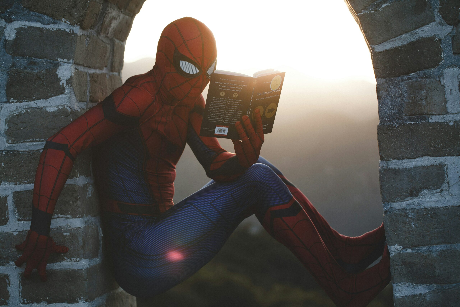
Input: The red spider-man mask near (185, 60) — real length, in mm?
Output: 241 millimetres or so.
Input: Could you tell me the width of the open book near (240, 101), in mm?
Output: Best guess: 260 millimetres.
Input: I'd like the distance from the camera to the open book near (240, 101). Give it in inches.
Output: Its depth is about 47.4 inches.
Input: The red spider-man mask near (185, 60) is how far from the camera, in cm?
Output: It's 119.3 centimetres away.
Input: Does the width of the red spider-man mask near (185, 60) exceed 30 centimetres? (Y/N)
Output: N
